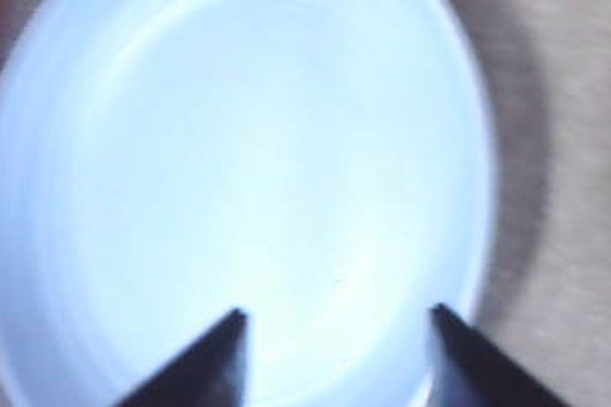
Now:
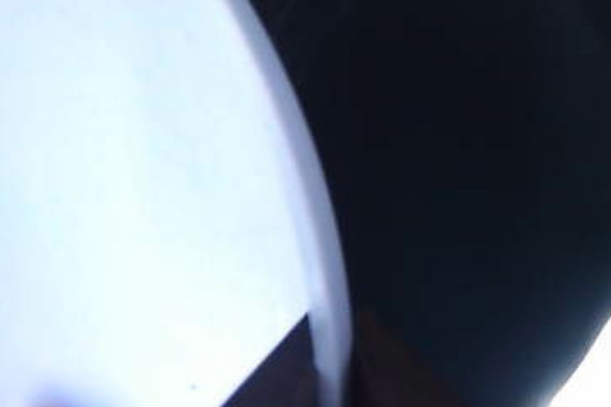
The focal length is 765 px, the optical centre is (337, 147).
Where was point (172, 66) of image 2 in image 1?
out of view
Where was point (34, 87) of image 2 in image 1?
out of view
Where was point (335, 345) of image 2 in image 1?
on the gripper
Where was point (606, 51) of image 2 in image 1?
out of view
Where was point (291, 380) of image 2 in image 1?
on the gripper
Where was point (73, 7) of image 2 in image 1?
out of view
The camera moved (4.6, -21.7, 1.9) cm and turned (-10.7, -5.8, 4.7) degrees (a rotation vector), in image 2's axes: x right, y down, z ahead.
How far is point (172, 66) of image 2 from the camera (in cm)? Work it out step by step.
In image 1: out of view, so can't triangulate
Depth ≈ 14.0 cm
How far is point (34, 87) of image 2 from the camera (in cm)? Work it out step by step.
In image 1: out of view, so can't triangulate
Depth ≈ 17.0 cm
